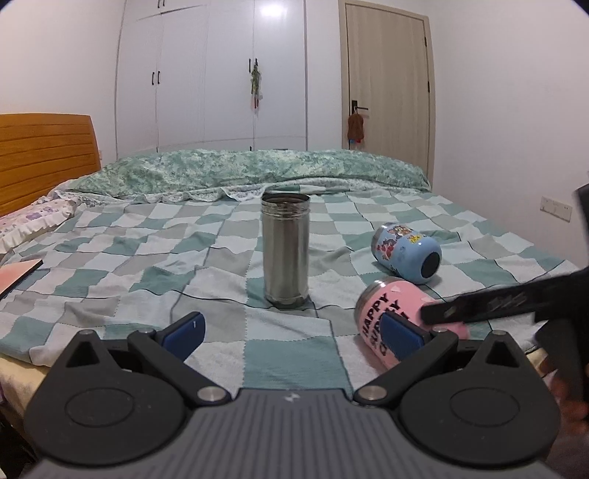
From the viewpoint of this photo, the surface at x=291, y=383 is 0.23 m away.
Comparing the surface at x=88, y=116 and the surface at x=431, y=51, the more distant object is the surface at x=431, y=51.
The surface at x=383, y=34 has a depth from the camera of 1.83 m.
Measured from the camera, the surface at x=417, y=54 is 1.91 m away.
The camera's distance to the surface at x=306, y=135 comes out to 2.15 m.
